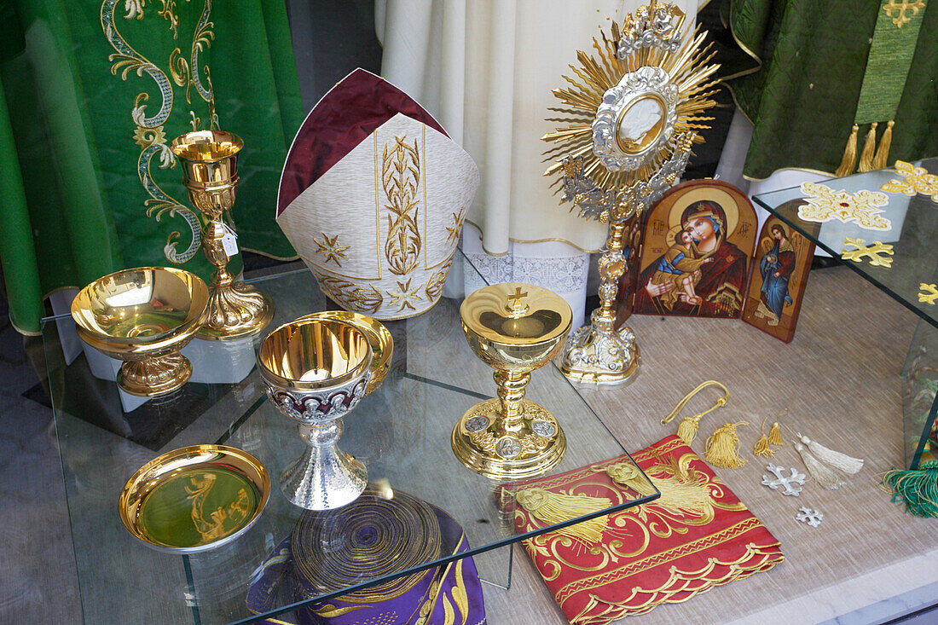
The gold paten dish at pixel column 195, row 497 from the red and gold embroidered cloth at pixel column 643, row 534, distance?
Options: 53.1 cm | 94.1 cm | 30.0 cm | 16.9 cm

53.1 cm

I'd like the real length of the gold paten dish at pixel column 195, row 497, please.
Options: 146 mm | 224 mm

146 mm

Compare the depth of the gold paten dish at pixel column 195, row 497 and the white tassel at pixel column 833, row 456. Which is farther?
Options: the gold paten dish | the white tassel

the white tassel

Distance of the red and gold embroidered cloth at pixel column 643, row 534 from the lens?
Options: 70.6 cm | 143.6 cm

143.6 cm

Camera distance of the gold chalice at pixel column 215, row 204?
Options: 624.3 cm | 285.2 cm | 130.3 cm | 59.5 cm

130.3 cm

